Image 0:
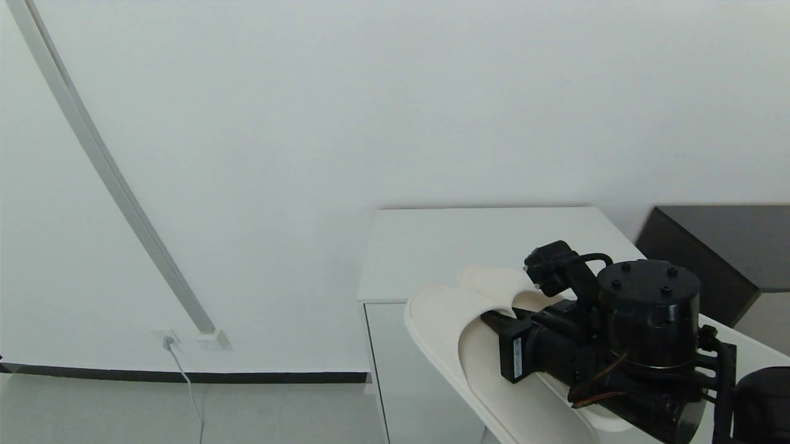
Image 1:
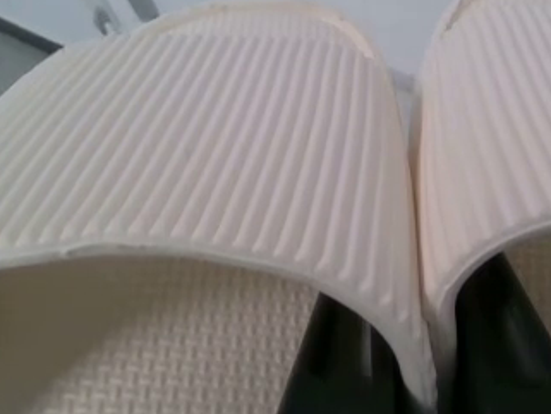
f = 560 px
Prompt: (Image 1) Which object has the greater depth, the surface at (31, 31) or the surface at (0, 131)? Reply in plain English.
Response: Of the surface at (31, 31) and the surface at (0, 131), the camera is farther from the surface at (31, 31).

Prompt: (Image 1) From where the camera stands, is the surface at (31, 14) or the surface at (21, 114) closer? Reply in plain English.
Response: For the surface at (31, 14) versus the surface at (21, 114), closer to the camera is the surface at (21, 114).

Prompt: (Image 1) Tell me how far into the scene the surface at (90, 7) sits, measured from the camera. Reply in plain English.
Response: The distance from the camera to the surface at (90, 7) is 1.280 meters.

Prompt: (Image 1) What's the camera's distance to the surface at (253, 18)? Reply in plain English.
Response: The distance between the camera and the surface at (253, 18) comes out to 0.178 meters.

